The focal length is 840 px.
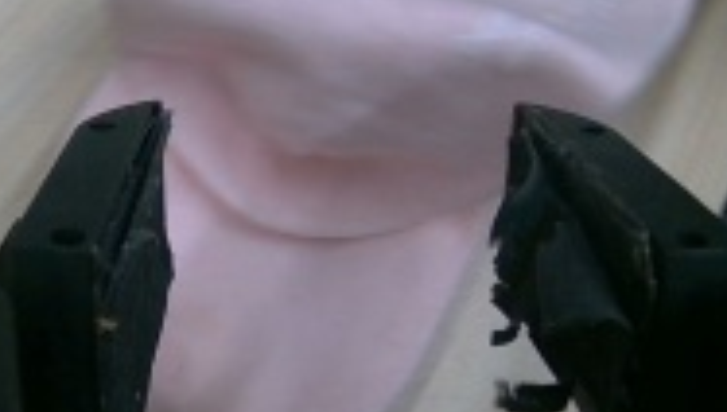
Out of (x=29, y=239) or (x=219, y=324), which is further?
(x=219, y=324)

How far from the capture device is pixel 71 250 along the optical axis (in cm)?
7.0

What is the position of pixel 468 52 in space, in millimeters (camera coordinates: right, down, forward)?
(18, -27, 149)

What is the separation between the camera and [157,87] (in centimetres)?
16.7

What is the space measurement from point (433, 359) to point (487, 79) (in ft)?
0.19

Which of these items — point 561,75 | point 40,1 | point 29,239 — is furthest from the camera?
point 40,1

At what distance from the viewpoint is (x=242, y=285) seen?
0.17 m

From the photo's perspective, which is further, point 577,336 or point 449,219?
point 449,219

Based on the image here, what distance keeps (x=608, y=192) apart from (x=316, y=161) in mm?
93

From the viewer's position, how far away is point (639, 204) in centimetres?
8.3

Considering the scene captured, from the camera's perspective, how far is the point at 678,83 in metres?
0.21

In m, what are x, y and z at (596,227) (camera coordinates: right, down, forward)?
(0.023, 0.002, 0.088)

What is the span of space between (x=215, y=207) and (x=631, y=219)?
102 mm

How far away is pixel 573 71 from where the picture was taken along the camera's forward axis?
0.474 ft

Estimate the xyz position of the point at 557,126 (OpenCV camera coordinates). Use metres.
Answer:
(0.022, -0.010, 0.102)

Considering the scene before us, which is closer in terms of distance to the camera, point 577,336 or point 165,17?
point 577,336

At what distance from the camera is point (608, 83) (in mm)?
145

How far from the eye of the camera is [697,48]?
21.2 cm

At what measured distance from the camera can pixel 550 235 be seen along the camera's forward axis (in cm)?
9.5

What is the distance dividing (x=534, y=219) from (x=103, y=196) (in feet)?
0.16

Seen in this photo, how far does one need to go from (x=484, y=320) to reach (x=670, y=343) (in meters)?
0.10

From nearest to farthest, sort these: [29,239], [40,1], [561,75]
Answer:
1. [29,239]
2. [561,75]
3. [40,1]

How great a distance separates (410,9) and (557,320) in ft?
0.26
